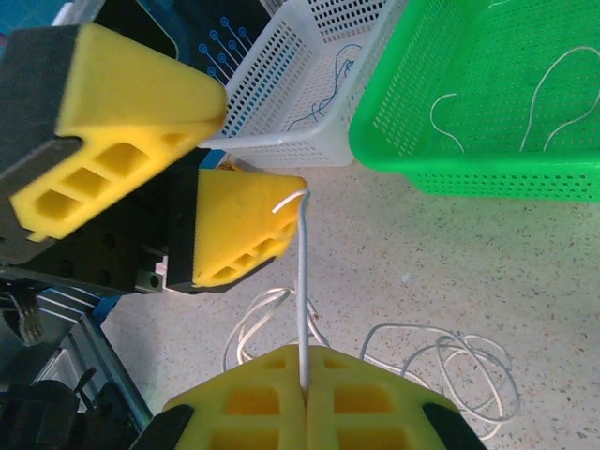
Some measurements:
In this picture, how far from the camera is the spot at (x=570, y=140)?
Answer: 0.331 metres.
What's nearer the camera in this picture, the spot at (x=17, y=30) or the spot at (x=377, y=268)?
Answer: The spot at (x=17, y=30).
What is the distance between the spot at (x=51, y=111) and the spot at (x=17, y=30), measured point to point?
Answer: 0.041 metres.
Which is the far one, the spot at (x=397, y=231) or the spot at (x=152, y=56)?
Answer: The spot at (x=397, y=231).
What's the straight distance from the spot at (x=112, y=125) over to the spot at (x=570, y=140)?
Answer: 0.385 metres.
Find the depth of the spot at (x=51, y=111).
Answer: 0.082 metres.
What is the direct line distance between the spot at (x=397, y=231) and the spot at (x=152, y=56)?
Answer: 0.332 metres.
